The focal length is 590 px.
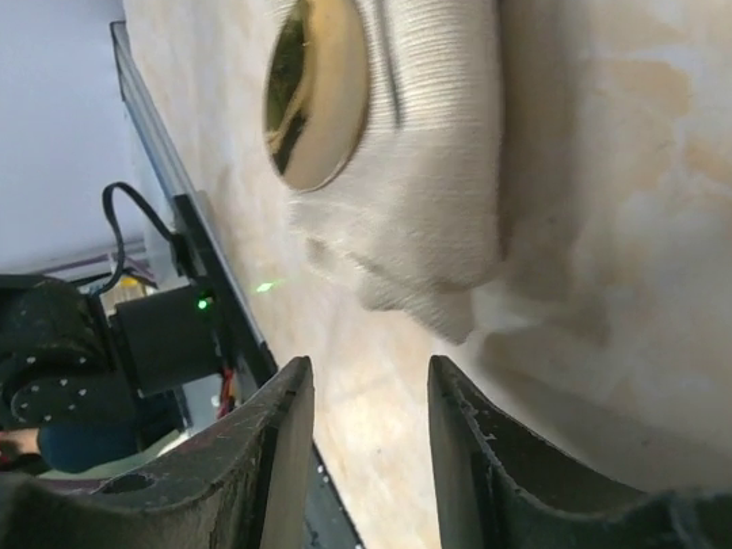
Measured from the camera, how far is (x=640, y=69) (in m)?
0.084

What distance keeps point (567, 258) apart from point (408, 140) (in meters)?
0.036

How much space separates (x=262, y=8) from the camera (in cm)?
21.0

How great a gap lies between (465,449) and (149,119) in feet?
1.539

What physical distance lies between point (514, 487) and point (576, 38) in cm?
7.0

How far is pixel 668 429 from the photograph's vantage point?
9.6 centimetres

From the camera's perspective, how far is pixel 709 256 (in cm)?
8.2

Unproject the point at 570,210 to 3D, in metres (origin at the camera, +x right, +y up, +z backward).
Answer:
(0.037, 0.011, -0.104)

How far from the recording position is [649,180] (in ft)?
0.287

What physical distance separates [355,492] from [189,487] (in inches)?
8.07

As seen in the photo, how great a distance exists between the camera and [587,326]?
0.351 feet

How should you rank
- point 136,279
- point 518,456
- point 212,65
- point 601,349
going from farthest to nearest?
1. point 136,279
2. point 212,65
3. point 601,349
4. point 518,456

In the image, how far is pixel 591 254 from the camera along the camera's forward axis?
0.102 metres

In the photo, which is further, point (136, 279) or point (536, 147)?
point (136, 279)

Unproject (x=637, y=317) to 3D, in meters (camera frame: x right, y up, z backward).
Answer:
(0.046, -0.007, -0.096)

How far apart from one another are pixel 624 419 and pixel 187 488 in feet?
0.252

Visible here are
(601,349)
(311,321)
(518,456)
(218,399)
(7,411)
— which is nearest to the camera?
(518,456)

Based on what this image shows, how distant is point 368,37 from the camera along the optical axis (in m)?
0.120

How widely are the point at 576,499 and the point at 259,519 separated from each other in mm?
41

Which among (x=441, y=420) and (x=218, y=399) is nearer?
(x=441, y=420)

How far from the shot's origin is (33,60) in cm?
52.3

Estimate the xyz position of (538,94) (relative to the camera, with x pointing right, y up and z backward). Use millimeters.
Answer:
(31, 32, -103)

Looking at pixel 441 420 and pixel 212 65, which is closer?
pixel 441 420
